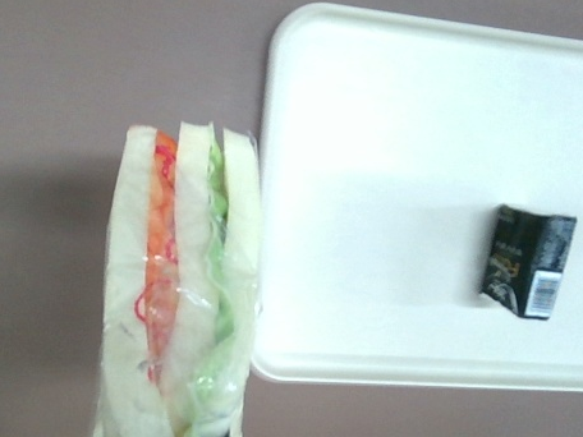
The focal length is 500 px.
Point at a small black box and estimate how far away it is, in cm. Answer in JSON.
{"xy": [526, 261], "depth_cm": 33.0}
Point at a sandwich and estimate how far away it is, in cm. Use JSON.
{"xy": [178, 318], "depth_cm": 12.4}
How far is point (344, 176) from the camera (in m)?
0.355
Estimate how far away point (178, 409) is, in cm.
11.7
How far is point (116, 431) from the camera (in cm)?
11.5
